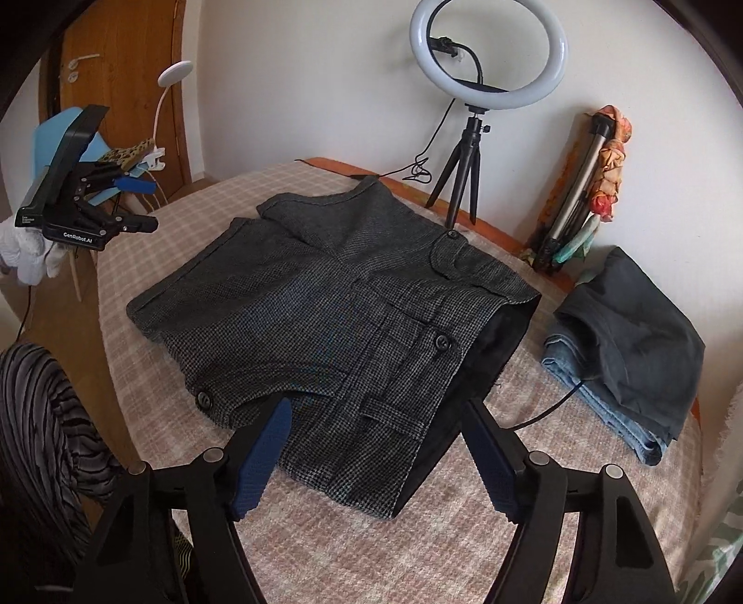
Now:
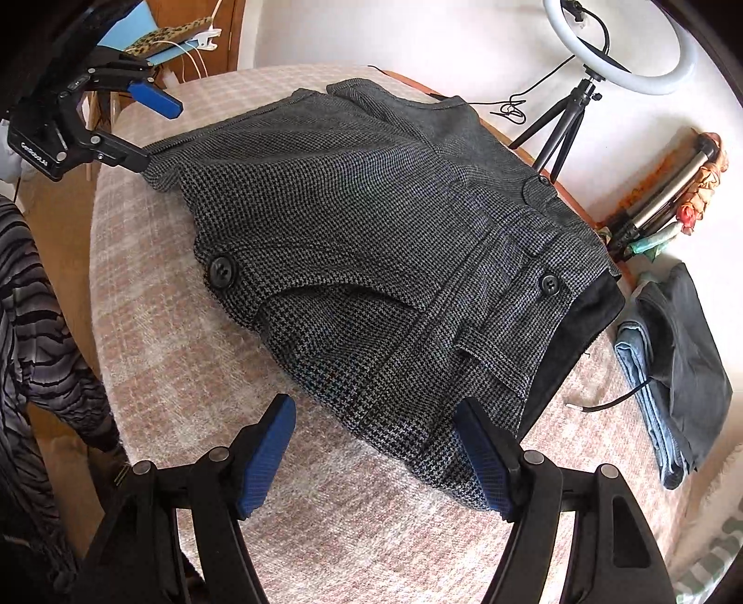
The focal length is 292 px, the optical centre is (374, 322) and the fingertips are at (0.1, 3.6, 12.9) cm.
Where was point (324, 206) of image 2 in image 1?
[259, 338]
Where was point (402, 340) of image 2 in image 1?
[317, 419]
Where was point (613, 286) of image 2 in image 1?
[510, 319]
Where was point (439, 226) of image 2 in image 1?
[345, 325]
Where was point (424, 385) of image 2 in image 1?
[334, 445]
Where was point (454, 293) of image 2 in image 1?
[357, 376]
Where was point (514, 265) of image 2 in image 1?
[410, 336]
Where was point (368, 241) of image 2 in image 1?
[293, 355]
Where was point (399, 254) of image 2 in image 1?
[315, 359]
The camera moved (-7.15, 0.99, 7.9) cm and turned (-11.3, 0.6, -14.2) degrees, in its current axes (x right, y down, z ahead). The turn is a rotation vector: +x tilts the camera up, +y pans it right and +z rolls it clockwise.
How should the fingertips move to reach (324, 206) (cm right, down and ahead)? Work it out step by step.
Match in image 1: (259, 338)
Lens distortion: too large to triangulate
Depth ≈ 15.3 cm
Right of the camera ≈ -2.8 cm
Down from the camera ≈ -6.5 cm
Offset = (right, down, depth) - fingertips = (-2.8, -6.5, 15.3) - (0.1, 3.6, 12.9) = (-2.9, -10.1, 2.4) cm
Between the fingers? no
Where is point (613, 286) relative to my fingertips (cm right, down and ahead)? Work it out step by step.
Match in image 1: (510, 319)
Lens distortion: too large to triangulate
Depth ≈ 19.8 cm
Right of the camera ≈ 21.8 cm
Down from the camera ≈ -3.2 cm
Offset = (right, down, depth) - fingertips = (21.8, -3.2, 19.8) - (0.1, 3.6, 12.9) = (21.7, -6.8, 6.9) cm
Between the fingers? no
